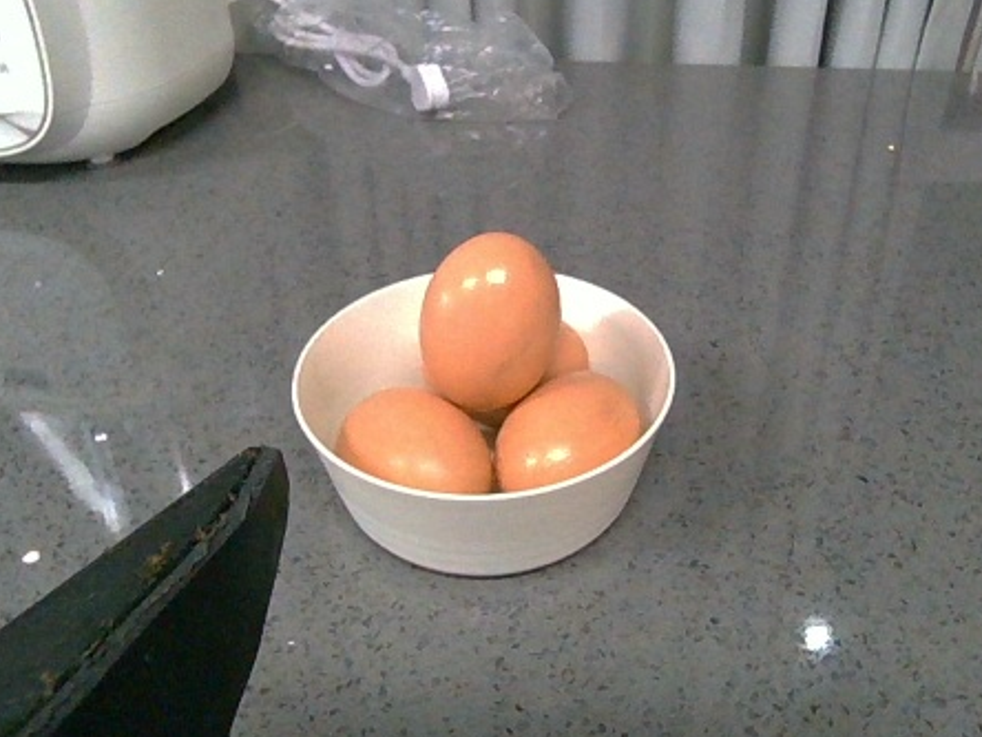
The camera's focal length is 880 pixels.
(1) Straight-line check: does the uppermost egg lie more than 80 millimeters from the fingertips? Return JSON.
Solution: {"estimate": true}
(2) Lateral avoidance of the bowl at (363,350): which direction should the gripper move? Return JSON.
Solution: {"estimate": "right"}
